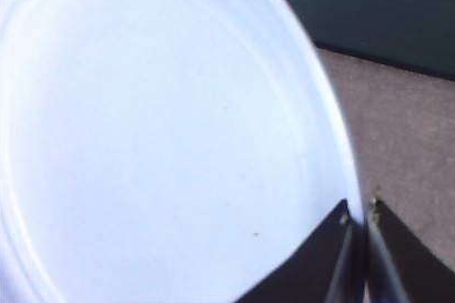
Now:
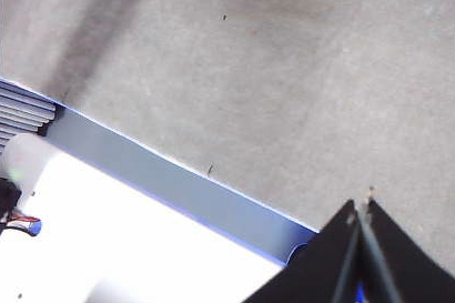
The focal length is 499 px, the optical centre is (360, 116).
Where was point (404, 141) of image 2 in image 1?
hidden
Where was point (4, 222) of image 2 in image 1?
out of view
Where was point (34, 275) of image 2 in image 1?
out of view
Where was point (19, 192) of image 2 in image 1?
out of view
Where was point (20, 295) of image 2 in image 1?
out of view
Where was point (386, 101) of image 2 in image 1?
hidden
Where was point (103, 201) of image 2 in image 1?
out of view
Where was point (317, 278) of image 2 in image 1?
on the gripper
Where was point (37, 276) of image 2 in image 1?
out of view
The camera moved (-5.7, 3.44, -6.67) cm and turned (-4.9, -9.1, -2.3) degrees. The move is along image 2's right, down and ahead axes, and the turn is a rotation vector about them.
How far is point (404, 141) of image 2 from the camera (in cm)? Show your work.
Match in image 1: hidden, so can't triangulate
Estimated depth ≈ 41.7 cm
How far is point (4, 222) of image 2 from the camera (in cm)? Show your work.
Match in image 1: out of view, so can't triangulate
Estimated depth ≈ 54.4 cm
